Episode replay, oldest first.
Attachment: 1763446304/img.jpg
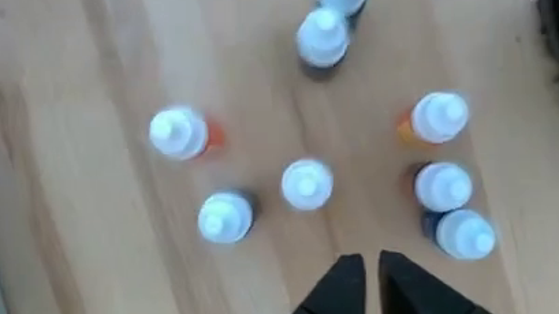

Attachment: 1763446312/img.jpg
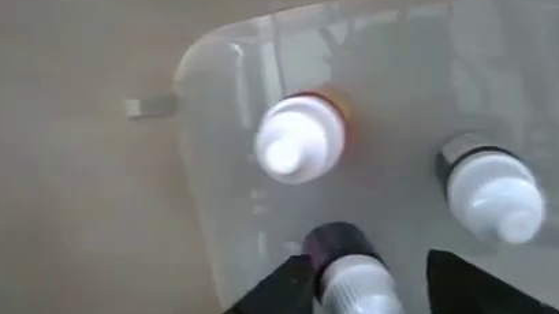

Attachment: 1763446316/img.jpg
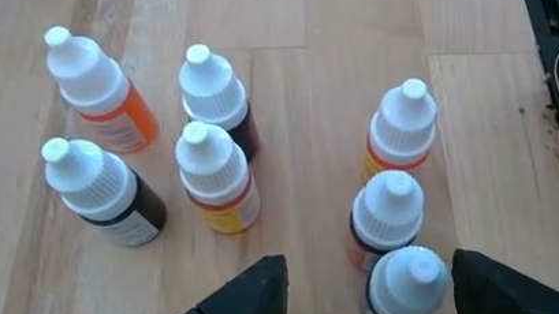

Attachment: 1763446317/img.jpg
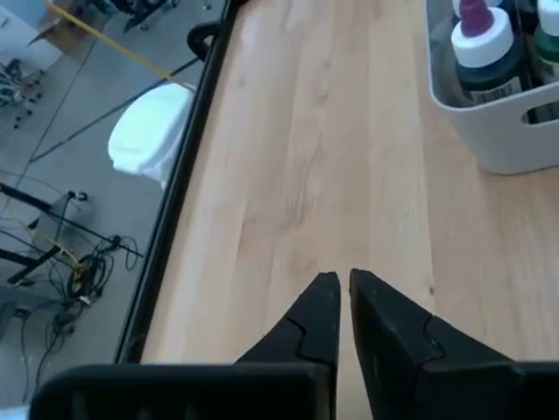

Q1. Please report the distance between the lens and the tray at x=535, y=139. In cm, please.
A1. 21.9 cm

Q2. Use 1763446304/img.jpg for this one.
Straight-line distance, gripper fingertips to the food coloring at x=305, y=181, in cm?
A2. 4.2 cm

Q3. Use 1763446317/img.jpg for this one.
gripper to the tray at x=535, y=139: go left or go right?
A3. right

